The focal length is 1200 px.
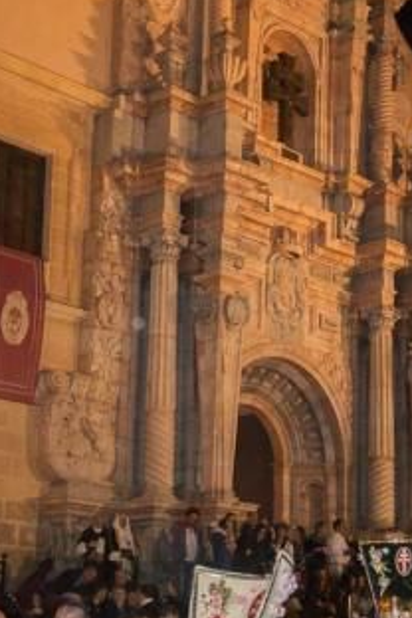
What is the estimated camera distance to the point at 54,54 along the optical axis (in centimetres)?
2093

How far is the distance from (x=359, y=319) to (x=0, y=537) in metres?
9.25

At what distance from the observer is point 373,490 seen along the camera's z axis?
23052 mm

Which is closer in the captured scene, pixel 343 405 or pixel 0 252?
pixel 0 252

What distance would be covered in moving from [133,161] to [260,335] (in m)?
3.98

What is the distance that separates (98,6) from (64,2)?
775mm

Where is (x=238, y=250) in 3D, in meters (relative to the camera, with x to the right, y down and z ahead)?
(0.58, -1.03, 21.32)

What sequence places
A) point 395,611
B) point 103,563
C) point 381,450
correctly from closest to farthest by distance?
point 395,611 → point 103,563 → point 381,450

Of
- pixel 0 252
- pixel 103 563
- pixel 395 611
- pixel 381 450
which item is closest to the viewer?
pixel 395 611

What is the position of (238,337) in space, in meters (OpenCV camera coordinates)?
(0.58, 0.51, 21.21)

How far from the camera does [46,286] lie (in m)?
20.0

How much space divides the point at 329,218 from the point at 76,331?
623 centimetres

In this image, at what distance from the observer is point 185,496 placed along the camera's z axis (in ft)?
67.0

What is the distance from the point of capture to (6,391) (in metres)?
18.9

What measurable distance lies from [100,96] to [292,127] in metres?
4.96

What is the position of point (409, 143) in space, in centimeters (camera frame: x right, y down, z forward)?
(443, -360, 2636)

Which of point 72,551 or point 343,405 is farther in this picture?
point 343,405

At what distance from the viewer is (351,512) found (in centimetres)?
2335

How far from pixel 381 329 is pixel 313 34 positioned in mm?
6325

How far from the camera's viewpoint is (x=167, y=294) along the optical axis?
20.6m

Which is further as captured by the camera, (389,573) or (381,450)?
(381,450)

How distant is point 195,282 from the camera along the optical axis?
21.4 meters

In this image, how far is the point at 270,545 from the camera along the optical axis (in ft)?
57.5
